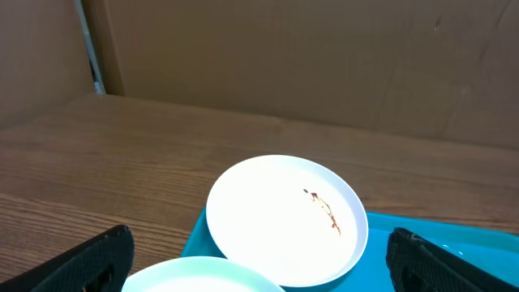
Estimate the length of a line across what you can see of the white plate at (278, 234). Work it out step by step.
Real size ≈ 17.9 cm
Edges: (216, 181), (360, 256)
Size in pixels = √((360 − 216)² + (256 − 181)²) = 162 px
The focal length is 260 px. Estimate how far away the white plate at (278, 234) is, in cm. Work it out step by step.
Distance = focal length × real size ÷ size in pixels = 260 × 17.9 ÷ 162 = 28.7 cm
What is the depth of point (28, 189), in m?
0.35
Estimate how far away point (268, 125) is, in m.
0.58
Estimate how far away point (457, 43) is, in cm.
47.9
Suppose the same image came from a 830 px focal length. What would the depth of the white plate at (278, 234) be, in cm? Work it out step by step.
Distance = focal length × real size ÷ size in pixels = 830 × 17.9 ÷ 162 = 91.7 cm
